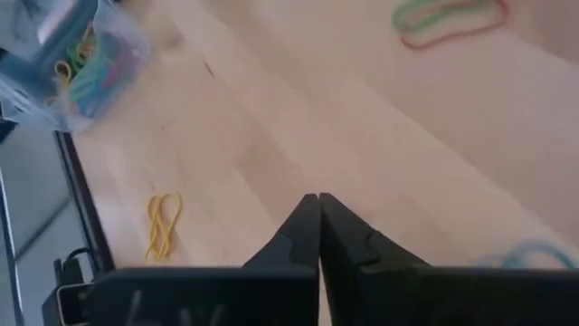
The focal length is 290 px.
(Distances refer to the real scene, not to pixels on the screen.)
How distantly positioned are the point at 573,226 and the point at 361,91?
0.169 m

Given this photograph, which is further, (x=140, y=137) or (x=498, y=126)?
(x=140, y=137)

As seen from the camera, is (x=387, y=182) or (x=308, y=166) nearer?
(x=387, y=182)

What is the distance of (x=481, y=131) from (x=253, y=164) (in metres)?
0.190

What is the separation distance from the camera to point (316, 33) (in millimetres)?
297

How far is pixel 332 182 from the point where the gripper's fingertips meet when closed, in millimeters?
141

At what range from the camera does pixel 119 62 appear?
0.396 m

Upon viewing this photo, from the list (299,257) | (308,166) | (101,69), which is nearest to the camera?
(299,257)

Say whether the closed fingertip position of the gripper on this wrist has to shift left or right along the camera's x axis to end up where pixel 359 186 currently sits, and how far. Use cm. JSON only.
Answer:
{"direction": "right", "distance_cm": 4.7}

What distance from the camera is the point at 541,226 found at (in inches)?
7.15

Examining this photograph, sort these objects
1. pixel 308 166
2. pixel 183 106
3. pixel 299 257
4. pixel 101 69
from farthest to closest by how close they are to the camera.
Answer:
1. pixel 101 69
2. pixel 183 106
3. pixel 308 166
4. pixel 299 257

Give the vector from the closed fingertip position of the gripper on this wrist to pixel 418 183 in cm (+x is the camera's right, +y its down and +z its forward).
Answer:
(8.7, -0.3, 11.0)

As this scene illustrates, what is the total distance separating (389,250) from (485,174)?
17.8cm

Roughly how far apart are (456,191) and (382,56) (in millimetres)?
130

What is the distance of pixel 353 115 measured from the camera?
0.256 m

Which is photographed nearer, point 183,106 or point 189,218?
point 189,218

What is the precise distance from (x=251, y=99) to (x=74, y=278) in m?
0.264

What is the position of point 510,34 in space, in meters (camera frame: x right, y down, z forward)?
(0.167, -0.095, 0.219)

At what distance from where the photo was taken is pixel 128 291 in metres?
0.034

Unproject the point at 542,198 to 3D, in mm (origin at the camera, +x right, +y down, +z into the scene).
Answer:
(162, 23, 185)

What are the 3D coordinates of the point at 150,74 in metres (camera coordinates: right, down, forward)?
(-0.187, -0.119, 0.400)

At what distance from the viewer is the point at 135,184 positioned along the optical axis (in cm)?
35.5

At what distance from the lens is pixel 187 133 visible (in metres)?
0.338

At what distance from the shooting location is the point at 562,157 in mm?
186

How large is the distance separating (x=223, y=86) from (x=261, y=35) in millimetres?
70

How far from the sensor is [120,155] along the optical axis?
38.3 cm

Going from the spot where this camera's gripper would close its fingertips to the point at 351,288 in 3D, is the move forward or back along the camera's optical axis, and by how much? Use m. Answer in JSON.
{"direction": "back", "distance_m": 0.042}
